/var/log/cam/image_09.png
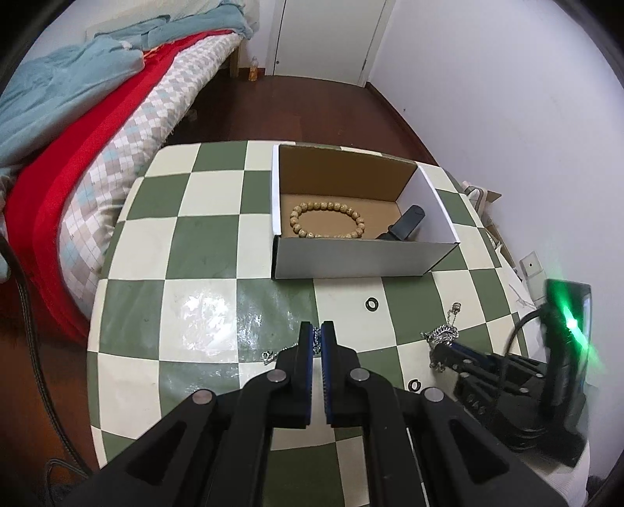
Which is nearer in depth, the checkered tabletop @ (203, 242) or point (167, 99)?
checkered tabletop @ (203, 242)
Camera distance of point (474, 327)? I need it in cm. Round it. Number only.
25
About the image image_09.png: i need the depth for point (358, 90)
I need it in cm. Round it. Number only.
176
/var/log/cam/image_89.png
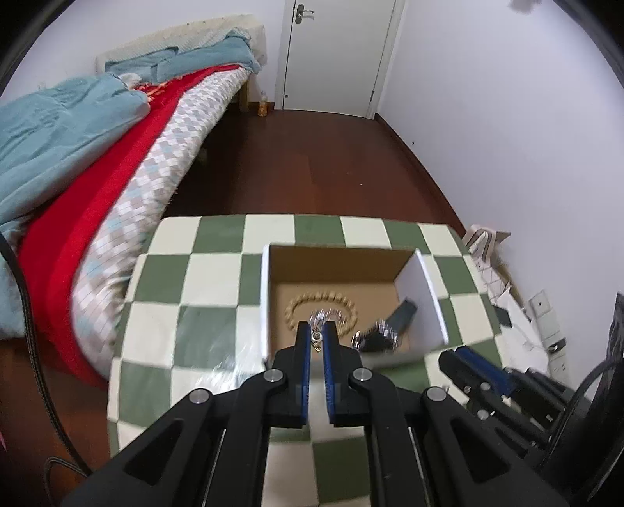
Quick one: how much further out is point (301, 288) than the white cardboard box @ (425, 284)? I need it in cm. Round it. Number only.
5
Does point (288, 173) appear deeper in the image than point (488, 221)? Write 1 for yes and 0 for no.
1
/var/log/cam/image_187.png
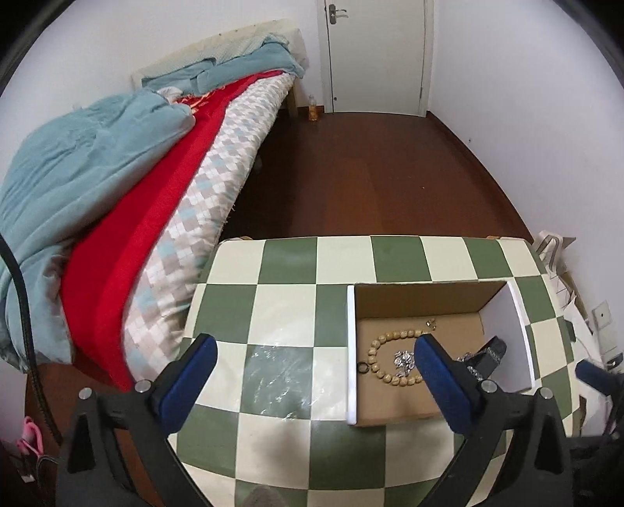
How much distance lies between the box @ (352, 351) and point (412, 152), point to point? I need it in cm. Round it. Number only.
154
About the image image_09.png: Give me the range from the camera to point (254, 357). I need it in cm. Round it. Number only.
19
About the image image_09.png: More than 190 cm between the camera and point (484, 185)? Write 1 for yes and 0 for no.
0
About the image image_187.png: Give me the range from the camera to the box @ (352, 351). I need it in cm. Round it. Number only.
18
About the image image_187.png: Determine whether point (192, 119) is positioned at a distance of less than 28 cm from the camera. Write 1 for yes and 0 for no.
0
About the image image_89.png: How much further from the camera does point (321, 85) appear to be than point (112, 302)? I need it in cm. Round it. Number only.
143
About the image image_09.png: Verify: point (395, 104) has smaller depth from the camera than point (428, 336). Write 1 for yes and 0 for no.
0
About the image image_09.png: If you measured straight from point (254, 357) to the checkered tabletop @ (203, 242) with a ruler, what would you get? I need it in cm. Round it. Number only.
13
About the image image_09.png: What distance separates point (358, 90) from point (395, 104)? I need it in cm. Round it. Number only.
52
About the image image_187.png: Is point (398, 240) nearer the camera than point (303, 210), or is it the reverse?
point (398, 240)
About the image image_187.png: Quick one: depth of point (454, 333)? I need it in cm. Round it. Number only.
24
